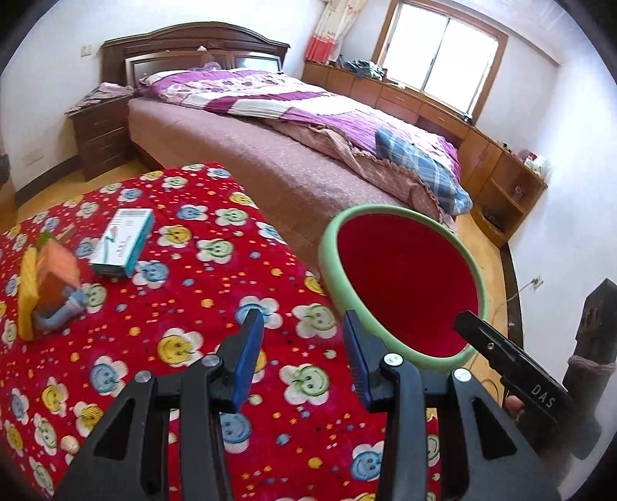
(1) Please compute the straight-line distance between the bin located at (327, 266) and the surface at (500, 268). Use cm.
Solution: 198.9
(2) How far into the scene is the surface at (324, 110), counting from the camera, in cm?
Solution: 112.9
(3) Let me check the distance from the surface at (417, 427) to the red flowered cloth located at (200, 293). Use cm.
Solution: 19.7
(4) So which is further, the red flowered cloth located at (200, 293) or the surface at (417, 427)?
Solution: red flowered cloth located at (200, 293)
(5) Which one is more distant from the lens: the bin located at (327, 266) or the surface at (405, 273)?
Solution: surface at (405, 273)
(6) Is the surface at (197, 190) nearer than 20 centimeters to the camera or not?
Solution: no
